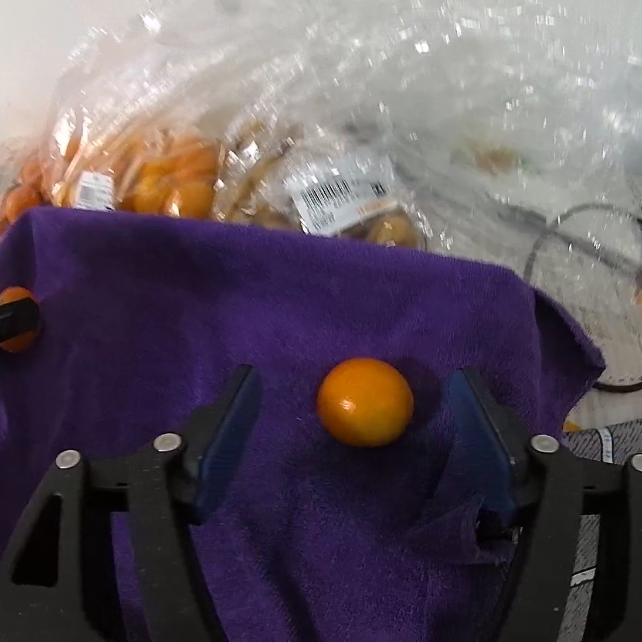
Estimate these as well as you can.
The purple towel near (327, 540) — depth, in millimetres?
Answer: Roughly 109 millimetres.
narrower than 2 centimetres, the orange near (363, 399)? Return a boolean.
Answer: False
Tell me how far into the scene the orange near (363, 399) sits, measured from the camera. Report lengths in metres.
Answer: Roughly 0.118 metres.
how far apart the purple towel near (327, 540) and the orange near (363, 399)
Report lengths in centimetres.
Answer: Roughly 5.9 centimetres.
